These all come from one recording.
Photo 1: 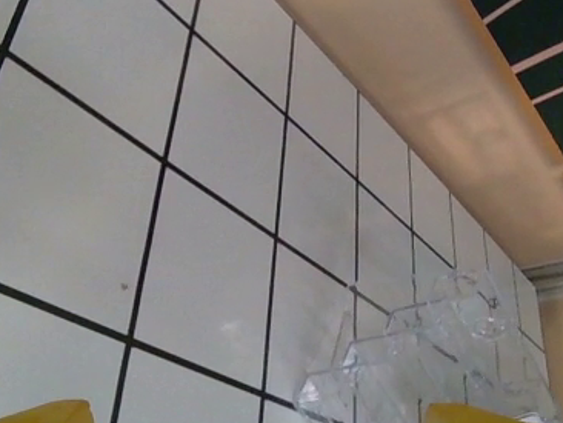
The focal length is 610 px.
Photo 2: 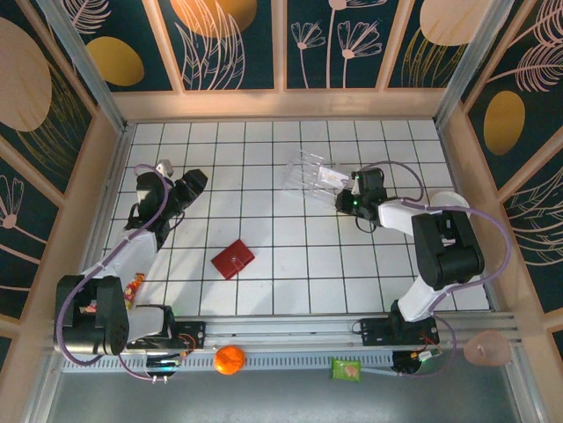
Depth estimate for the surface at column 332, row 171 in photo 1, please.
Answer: about 47.9 cm
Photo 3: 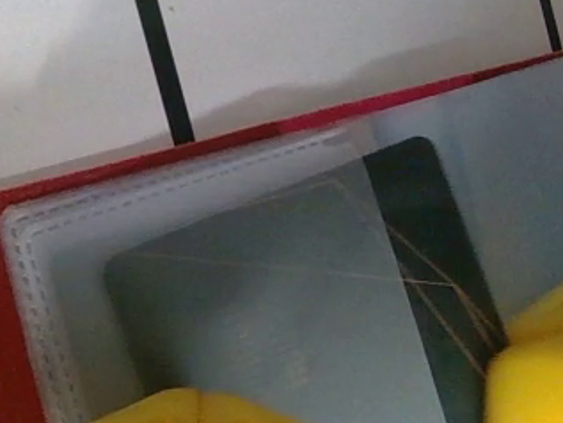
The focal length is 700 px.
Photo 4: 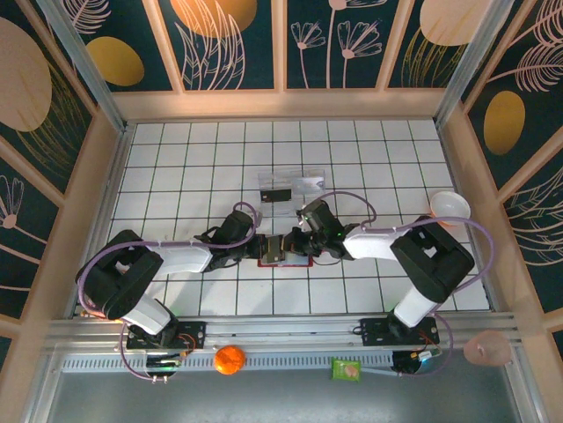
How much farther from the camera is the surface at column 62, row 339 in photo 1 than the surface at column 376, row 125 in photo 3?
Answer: 11.9 cm
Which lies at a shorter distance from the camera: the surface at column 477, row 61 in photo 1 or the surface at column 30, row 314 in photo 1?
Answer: the surface at column 30, row 314 in photo 1
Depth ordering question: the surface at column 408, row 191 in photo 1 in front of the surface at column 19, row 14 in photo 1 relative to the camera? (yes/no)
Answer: no
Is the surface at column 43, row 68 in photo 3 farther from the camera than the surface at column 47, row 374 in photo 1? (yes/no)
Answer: no
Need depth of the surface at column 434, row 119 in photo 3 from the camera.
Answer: about 13.7 cm
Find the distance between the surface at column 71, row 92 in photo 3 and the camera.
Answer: about 9.8 cm
